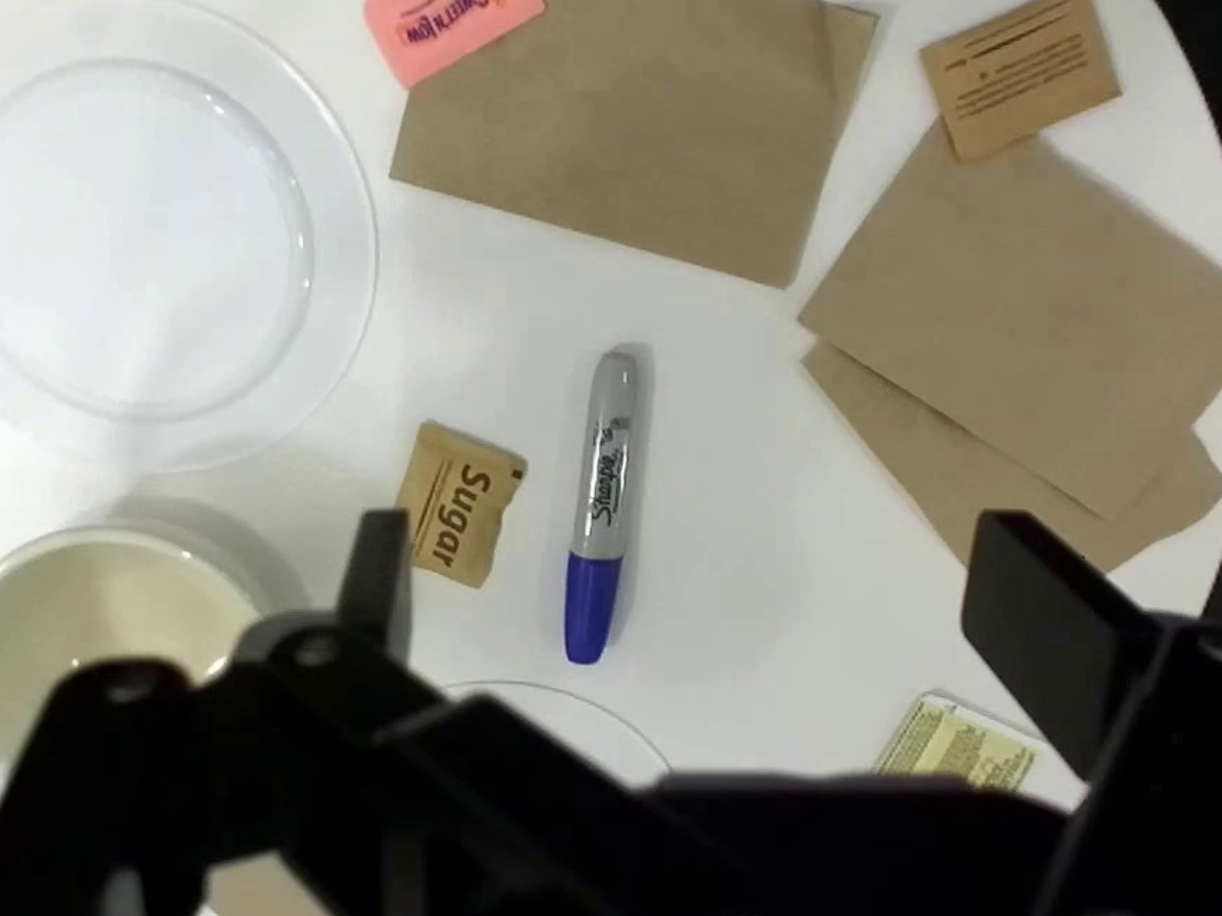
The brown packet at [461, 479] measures 45 millimetres across.
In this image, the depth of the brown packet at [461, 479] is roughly 430 millimetres.
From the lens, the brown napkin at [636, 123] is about 386 millimetres away.
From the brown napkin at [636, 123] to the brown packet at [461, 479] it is 157 millimetres.
